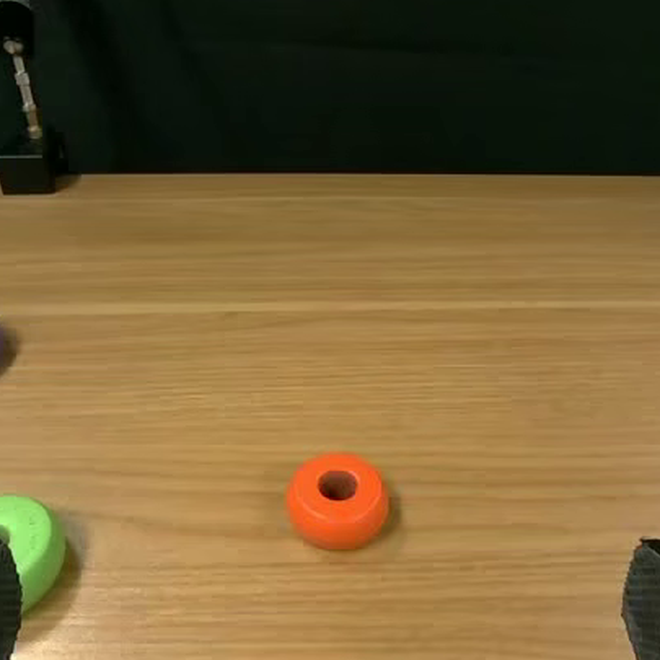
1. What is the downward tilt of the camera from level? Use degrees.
35°.
